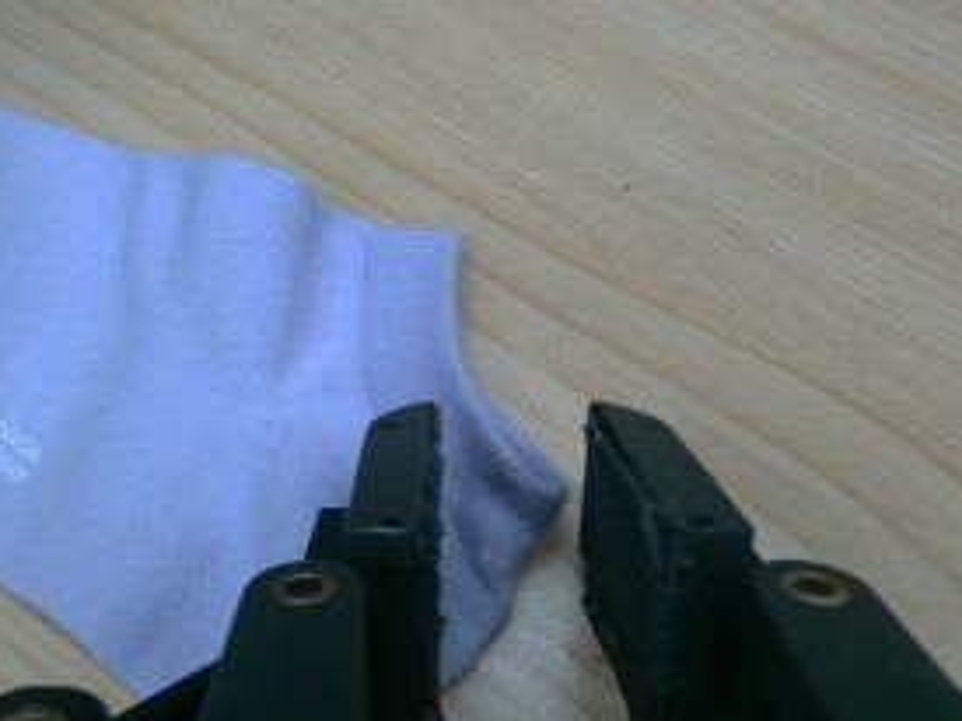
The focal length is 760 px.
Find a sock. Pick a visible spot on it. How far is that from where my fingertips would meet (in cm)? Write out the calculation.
Where the fingertips would meet: pixel (506, 463), depth ≈ 11.2 cm
Sock: pixel (92, 330), depth ≈ 13.2 cm
Ahead = object depth − fingertip depth = 13.2 − 11.2 = 2.0 cm
Right of the fingertips ≈ -7.0 cm
Down from the fingertips ≈ -2.2 cm
Straight-line distance = √(ahead² + right² + down²) = √(2.0² + (-7.0)² + (-2.2)²) = 7.6 cm
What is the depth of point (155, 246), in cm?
13.4
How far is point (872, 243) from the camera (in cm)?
13.6
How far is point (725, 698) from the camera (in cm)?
7.2
